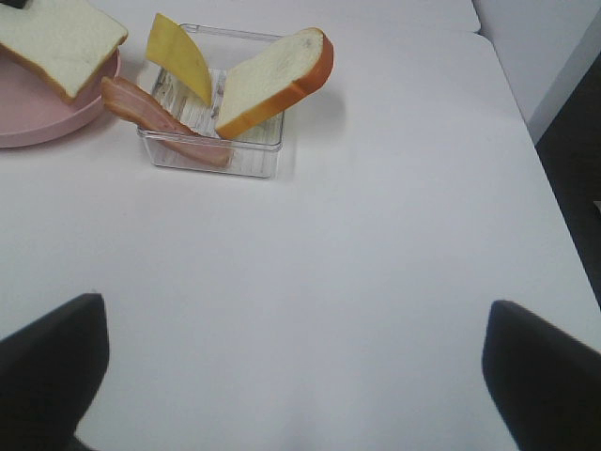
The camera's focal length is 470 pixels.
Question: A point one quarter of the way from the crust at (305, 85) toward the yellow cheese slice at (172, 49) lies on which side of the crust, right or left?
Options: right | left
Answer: left

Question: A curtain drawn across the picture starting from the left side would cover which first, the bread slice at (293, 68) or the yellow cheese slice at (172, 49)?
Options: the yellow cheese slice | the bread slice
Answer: the yellow cheese slice

